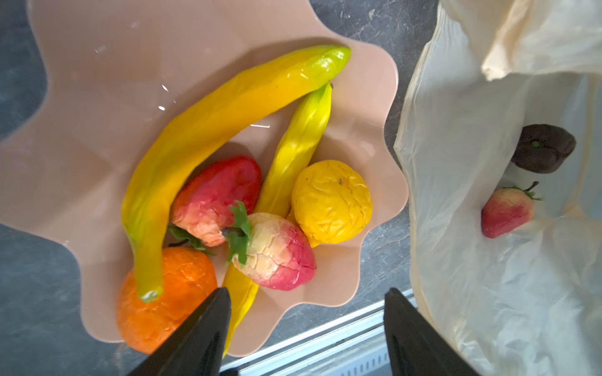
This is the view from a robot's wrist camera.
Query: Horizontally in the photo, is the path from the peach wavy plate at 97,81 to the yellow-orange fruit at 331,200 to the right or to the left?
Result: right
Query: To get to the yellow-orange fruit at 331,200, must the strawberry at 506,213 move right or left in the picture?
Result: left
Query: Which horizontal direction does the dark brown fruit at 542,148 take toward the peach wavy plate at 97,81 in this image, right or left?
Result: left
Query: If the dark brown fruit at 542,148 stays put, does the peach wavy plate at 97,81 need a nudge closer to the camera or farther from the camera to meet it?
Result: farther
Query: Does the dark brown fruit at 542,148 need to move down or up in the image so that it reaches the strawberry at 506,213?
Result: down
